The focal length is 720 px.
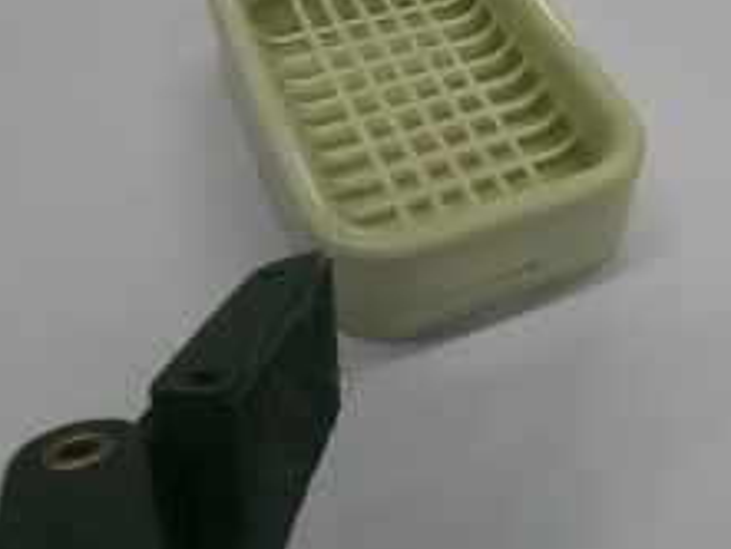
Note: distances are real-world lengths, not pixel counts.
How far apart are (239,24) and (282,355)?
5.15 inches

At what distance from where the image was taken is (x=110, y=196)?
20.1cm

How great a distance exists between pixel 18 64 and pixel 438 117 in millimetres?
130

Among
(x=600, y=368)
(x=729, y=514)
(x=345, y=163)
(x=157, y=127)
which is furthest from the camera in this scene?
(x=157, y=127)

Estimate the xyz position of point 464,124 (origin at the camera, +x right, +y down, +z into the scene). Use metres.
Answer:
(0.026, -0.039, 0.186)

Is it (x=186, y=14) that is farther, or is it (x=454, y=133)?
(x=186, y=14)

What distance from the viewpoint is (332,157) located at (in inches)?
7.16

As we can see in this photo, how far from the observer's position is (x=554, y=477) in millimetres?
150

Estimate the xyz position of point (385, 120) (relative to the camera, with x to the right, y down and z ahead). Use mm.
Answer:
(6, -41, 190)

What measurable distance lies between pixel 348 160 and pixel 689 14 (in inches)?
5.61

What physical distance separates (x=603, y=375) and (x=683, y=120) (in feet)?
0.31

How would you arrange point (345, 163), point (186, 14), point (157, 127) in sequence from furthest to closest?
point (186, 14), point (157, 127), point (345, 163)

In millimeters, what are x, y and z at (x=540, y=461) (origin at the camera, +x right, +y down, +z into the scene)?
(38, 40, 152)

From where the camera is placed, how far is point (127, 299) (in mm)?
182

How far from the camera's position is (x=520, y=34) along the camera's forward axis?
0.19 m

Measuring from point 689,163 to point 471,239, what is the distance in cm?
8.9

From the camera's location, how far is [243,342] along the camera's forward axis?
80 millimetres

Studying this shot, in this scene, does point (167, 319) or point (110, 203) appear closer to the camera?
point (167, 319)

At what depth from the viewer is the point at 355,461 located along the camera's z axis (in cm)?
15.6

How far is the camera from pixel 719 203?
18.8 centimetres

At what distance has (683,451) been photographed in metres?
0.15

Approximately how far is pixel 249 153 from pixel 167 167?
2.2cm

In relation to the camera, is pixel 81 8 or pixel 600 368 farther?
pixel 81 8
